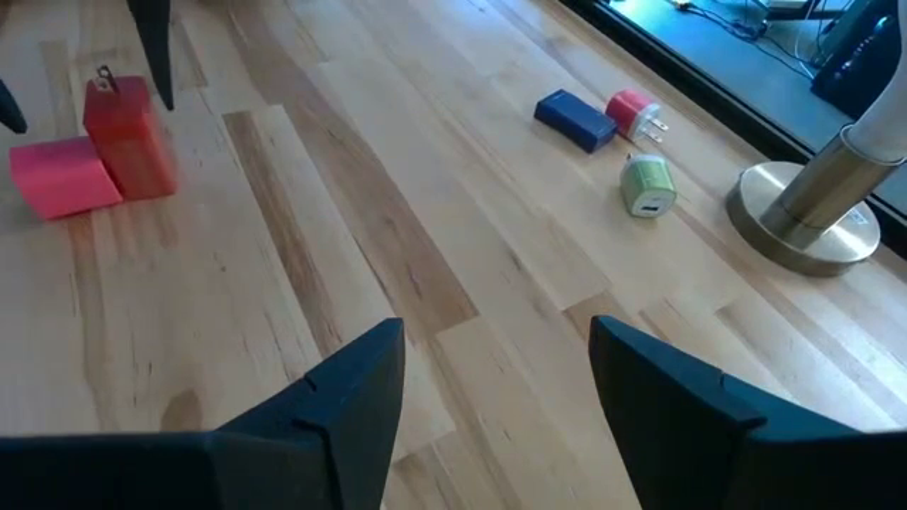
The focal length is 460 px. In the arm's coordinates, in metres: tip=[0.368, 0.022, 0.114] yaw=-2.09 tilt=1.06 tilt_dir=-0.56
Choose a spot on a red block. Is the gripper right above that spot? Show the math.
Red block: at (61, 177)
Spot straight below the gripper: (465, 475)
Offset right in the image ≈ -0.222 m
Offset up in the image ≈ 0.132 m
Image right, in the arm's axes = (cos(yaw), sin(yaw)) = (cos(-2.09), sin(-2.09)) = (-0.496, -0.868)
Image up, in the arm's axes = (-sin(yaw), cos(yaw)) = (0.868, -0.496)
Move = offset right × image right + offset up × image up = -0.222 × (-0.496, -0.868) + 0.132 × (0.868, -0.496) = (0.225, 0.127) m
Goal = tip + move = (0.368, 0.022) + (0.225, 0.127) = (0.593, 0.149) m
Length of the move = √(0.225² + 0.127²) = 0.258 m
Lined up (within 0.02 m)? 0.258 ≥ 0.02, so no
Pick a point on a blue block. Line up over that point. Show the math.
Blue block: at (577, 121)
Spot straight below the gripper: (465, 475)
Offset right in the image ≈ 0.089 m
Offset up in the image ≈ 0.263 m
Image right, in the arm's axes = (cos(yaw), sin(yaw)) = (cos(-2.09), sin(-2.09)) = (-0.496, -0.868)
Image up, in the arm's axes = (-sin(yaw), cos(yaw)) = (0.868, -0.496)
Move = offset right × image right + offset up × image up = 0.089 × (-0.496, -0.868) + 0.263 × (0.868, -0.496) = (0.184, -0.208) m
Goal = tip + move = (0.368, 0.022) + (0.184, -0.208) = (0.552, -0.186) m
Length of the move = √(0.184² + (-0.208)²) = 0.278 m
Lined up already (within 0.02 m)? 0.278 ≥ 0.02, so no
